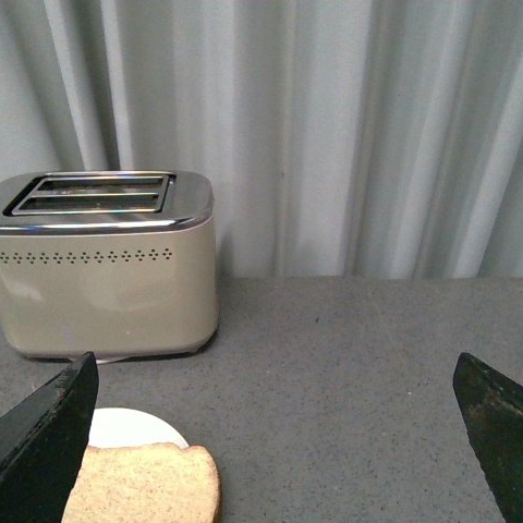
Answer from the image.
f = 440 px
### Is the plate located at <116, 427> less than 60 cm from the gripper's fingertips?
Yes

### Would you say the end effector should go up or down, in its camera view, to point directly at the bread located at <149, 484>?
Down

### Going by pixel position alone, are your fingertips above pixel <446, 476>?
Yes

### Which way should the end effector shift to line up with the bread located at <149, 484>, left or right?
Left

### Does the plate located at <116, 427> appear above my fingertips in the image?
No

